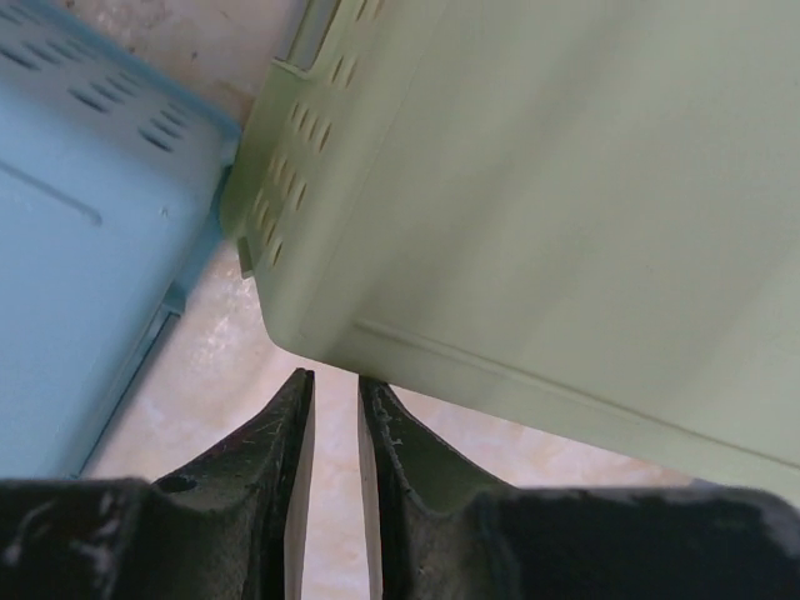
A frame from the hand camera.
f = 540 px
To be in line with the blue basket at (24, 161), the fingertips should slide 2.1 inches left.
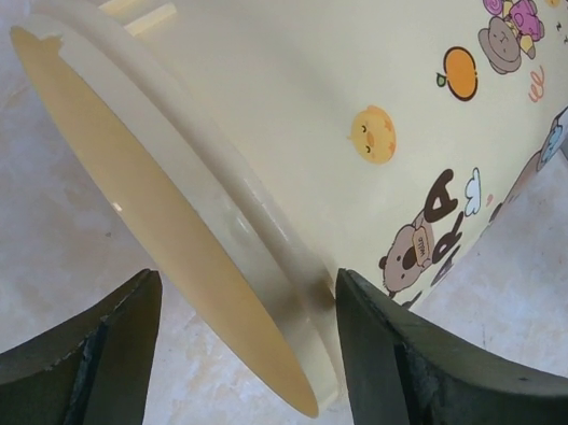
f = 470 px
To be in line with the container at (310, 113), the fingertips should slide 0.8 inches right.
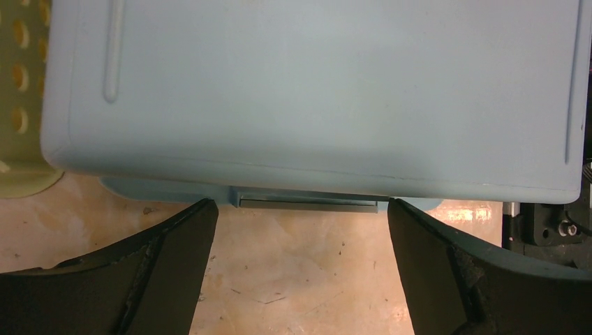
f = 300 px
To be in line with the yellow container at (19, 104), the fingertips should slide 3.8 inches left.
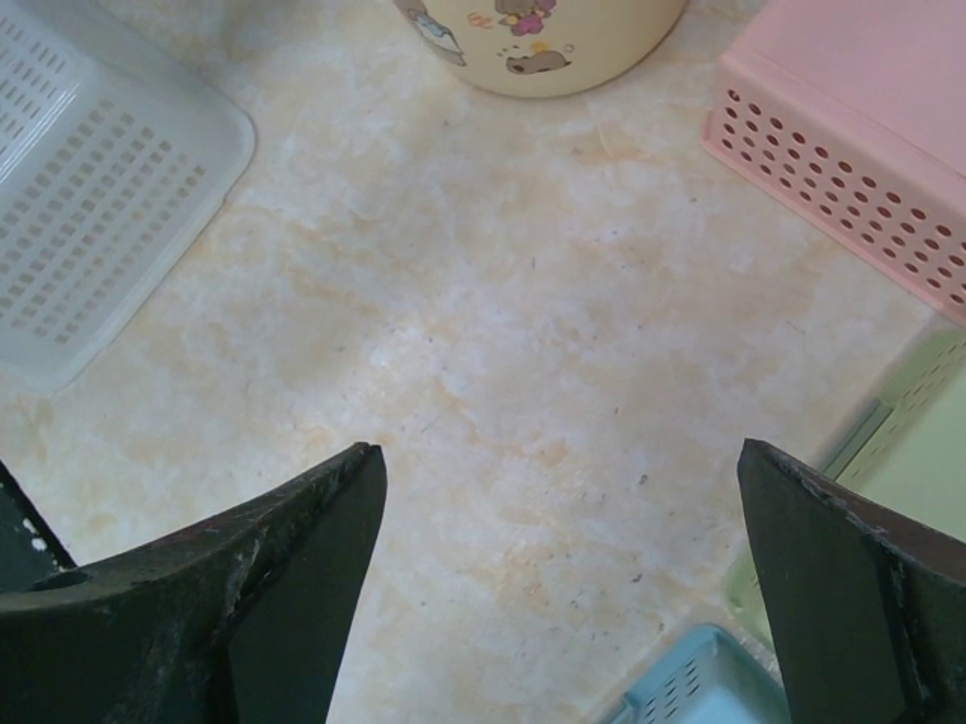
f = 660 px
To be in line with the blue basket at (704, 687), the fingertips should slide 2.4 inches right.
